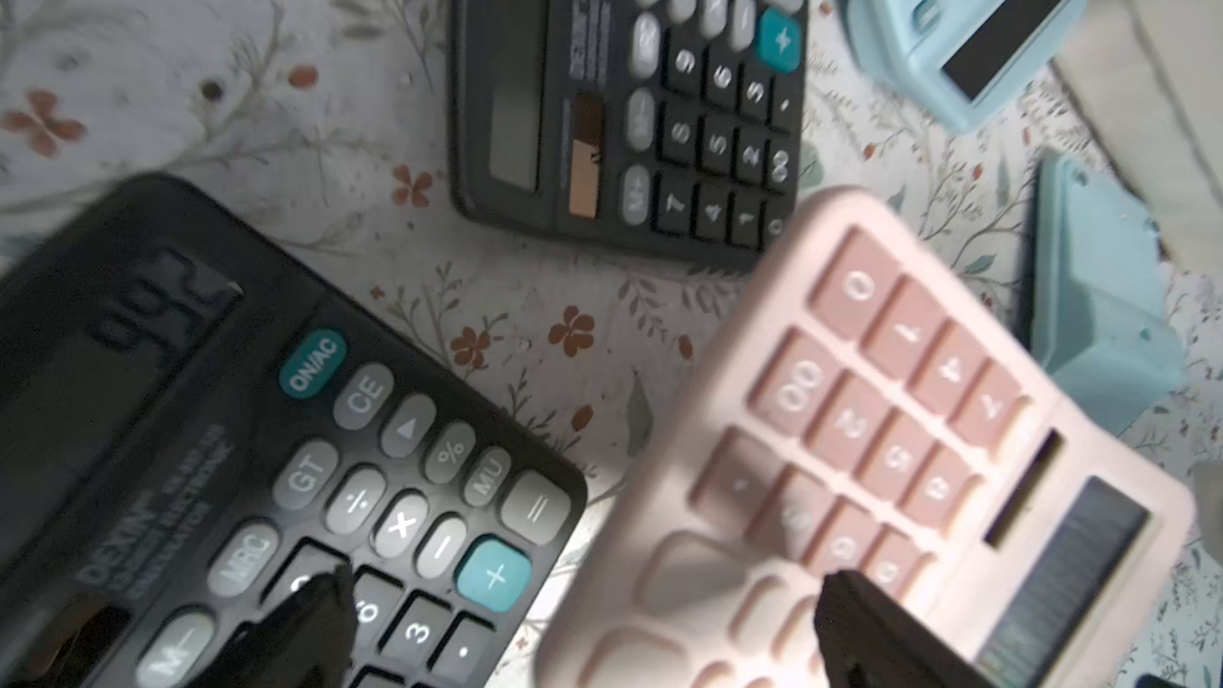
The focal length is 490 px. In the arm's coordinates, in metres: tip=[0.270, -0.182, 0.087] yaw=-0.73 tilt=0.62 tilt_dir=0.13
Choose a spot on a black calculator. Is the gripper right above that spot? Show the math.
Black calculator: at (164, 430)
Where the gripper would land: (579, 596)
Error right in the image: about -0.076 m
Error up in the image: about 0.028 m
Image right, in the arm's axes = (cos(yaw), sin(yaw)) = (cos(-0.73), sin(-0.73)) = (0.745, -0.667)
Image up, in the arm's axes = (-sin(yaw), cos(yaw)) = (0.667, 0.745)
Move = error right * image right + error up * image up = -0.076 * (0.745, -0.667) + 0.028 * (0.667, 0.745) = (-0.038, 0.072) m
New position = tip + move = (0.270, -0.182) + (-0.038, 0.072) = (0.232, -0.110) m
Distance to move = sqrt((-0.038)^2 + 0.072^2) = 0.081 m
Lined up (within 0.02 m)? 0.081 >= 0.02, so no
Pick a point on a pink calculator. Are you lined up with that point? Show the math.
Pink calculator: at (868, 438)
Where the gripper would land: (579, 596)
Error right in the image: about 0.063 m
Error up in the image: about 0.026 m
Image right, in the arm's axes = (cos(yaw), sin(yaw)) = (cos(-0.73), sin(-0.73)) = (0.745, -0.667)
Image up, in the arm's axes = (-sin(yaw), cos(yaw)) = (0.667, 0.745)
Move = error right * image right + error up * image up = 0.063 * (0.745, -0.667) + 0.026 * (0.667, 0.745) = (0.064, -0.023) m
New position = tip + move = (0.270, -0.182) + (0.064, -0.023) = (0.334, -0.205) m
Distance to move = sqrt(0.064^2 + (-0.023)^2) = 0.068 m
Lined up (within 0.02 m)? 0.068 >= 0.02, so no
